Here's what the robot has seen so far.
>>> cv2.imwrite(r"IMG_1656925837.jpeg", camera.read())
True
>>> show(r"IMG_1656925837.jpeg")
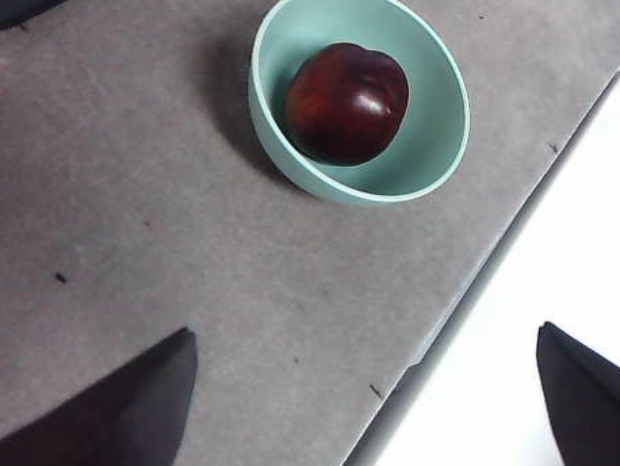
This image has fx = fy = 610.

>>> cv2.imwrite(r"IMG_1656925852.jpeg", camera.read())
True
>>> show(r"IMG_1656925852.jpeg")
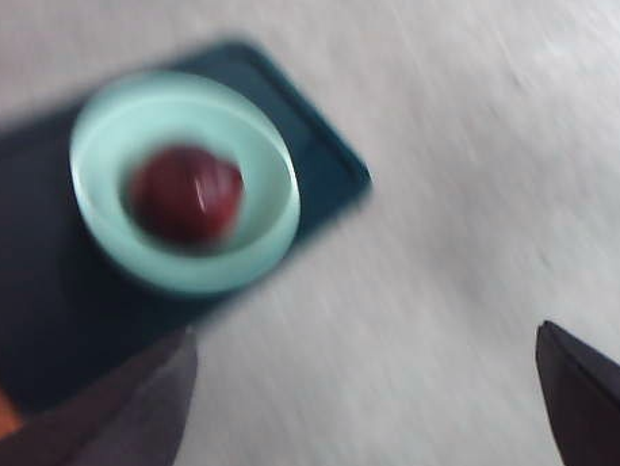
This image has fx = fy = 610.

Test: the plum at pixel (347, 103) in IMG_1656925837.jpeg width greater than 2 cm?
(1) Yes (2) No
(1) Yes
